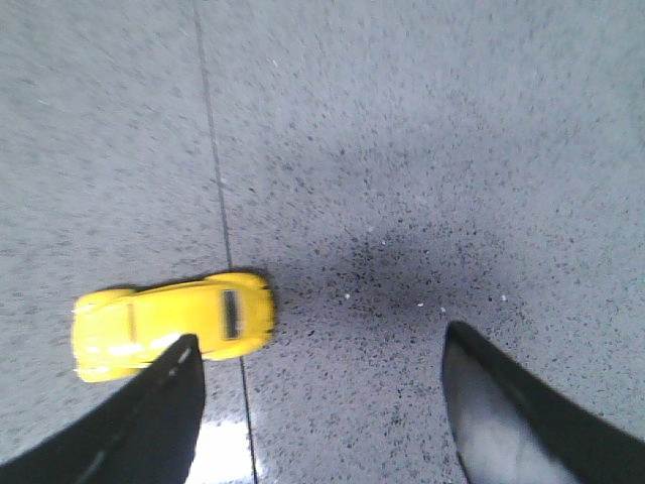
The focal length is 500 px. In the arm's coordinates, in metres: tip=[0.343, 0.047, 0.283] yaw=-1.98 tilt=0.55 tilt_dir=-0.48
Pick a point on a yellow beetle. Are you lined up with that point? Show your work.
Yellow beetle: at (124, 327)
Spot straight below the gripper: (318, 342)
Error right in the image ≈ -0.101 m
Error up in the image ≈ 0.012 m
Image right, in the arm's axes = (cos(yaw), sin(yaw)) = (cos(-1.98), sin(-1.98)) = (-0.398, -0.917)
Image up, in the arm's axes = (-sin(yaw), cos(yaw)) = (0.917, -0.398)
Move = error right × image right + error up × image up = -0.101 × (-0.398, -0.917) + 0.012 × (0.917, -0.398) = (0.051, 0.088) m
Target = tip + move = (0.343, 0.047) + (0.051, 0.088) = (0.394, 0.135) m
Distance to move = √(0.051² + 0.088²) = 0.102 m
Lined up (within 0.02 m)? 0.102 ≥ 0.02, so no
